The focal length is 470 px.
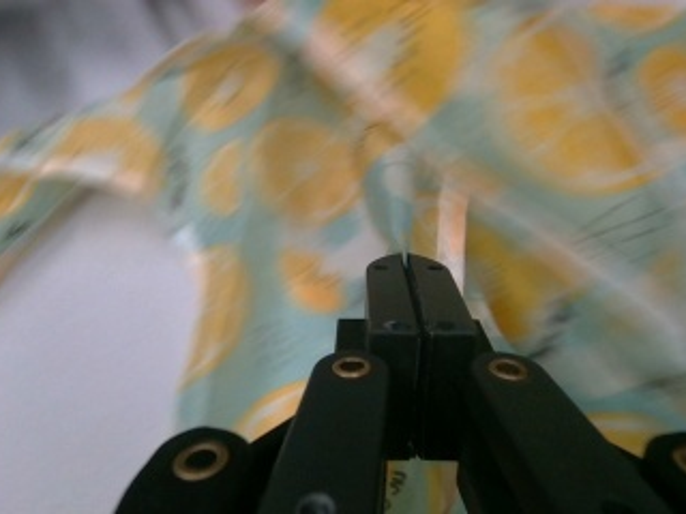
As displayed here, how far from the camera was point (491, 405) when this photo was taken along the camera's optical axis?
0.063 meters

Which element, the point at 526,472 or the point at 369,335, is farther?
the point at 369,335

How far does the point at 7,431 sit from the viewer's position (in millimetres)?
157

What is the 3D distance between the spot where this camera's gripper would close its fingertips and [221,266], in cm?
8.8

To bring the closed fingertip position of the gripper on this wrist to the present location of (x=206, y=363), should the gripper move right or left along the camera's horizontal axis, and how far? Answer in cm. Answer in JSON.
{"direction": "left", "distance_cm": 5.9}

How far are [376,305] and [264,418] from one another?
78 millimetres

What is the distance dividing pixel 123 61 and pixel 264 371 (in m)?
0.196

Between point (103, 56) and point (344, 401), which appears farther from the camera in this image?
point (103, 56)

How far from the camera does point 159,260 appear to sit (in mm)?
186

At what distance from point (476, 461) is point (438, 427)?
0.035 ft

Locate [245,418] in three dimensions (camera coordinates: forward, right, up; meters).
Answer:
(0.149, -0.031, -0.052)

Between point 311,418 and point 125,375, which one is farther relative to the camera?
point 125,375

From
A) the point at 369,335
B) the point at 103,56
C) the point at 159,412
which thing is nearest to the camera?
the point at 369,335

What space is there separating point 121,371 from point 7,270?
0.073 metres

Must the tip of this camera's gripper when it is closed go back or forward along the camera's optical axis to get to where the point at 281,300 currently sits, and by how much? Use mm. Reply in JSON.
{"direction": "forward", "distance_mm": 60}

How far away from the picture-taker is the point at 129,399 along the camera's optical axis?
0.521 ft

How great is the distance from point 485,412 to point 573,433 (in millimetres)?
11

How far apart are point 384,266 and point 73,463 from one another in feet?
0.395

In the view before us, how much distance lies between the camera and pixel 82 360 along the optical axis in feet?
0.550

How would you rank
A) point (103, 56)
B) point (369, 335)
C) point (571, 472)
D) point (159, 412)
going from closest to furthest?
point (571, 472), point (369, 335), point (159, 412), point (103, 56)

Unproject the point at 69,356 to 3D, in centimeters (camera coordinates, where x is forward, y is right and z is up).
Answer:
(16.9, -9.8, -3.6)

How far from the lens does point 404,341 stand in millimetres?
78

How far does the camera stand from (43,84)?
0.250 metres

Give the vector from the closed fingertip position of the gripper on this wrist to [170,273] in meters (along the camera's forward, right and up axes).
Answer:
(0.071, -0.079, 0.000)

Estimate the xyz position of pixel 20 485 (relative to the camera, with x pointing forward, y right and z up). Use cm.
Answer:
(14.8, -10.1, -7.2)

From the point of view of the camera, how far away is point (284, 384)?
15.6cm

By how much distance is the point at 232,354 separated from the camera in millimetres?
165
